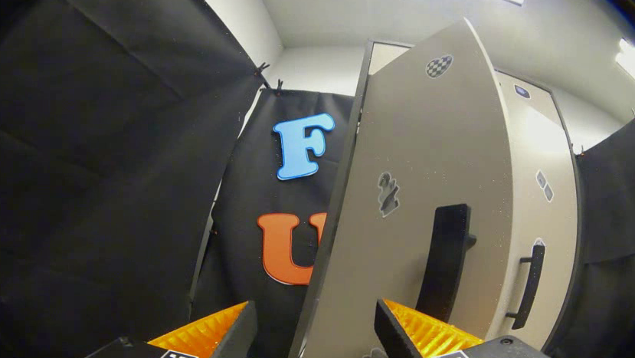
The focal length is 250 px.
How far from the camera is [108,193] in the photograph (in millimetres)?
460

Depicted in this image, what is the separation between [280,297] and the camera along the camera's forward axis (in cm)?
75.2

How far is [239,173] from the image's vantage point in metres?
0.956

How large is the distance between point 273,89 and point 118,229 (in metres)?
1.027

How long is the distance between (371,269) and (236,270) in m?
0.705

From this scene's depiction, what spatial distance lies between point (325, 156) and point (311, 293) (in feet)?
2.422

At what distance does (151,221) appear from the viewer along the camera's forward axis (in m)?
0.599

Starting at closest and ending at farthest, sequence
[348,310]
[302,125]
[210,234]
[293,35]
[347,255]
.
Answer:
[348,310] → [347,255] → [210,234] → [302,125] → [293,35]

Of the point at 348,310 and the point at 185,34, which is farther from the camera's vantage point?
the point at 185,34

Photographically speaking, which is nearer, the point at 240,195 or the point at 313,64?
the point at 240,195

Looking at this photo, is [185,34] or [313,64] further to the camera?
[313,64]

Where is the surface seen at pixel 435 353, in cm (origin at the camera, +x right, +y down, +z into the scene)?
(5.0, 8.1, 6.8)

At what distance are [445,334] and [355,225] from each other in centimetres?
22.9

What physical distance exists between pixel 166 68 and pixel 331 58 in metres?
1.654

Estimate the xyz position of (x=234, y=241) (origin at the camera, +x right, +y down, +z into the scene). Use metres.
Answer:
(-0.307, 0.257, 0.841)

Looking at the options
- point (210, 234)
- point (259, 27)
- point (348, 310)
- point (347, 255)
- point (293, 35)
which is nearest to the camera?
point (348, 310)

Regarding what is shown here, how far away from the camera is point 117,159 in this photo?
1.589 ft

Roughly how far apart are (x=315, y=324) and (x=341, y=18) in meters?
2.275

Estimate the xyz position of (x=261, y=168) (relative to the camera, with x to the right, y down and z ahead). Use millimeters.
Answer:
(-227, -51, 978)

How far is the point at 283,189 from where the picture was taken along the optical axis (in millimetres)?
936

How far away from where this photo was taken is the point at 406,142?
0.283m

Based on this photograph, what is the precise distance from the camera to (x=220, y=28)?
738 millimetres

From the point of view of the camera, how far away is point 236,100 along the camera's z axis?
967mm
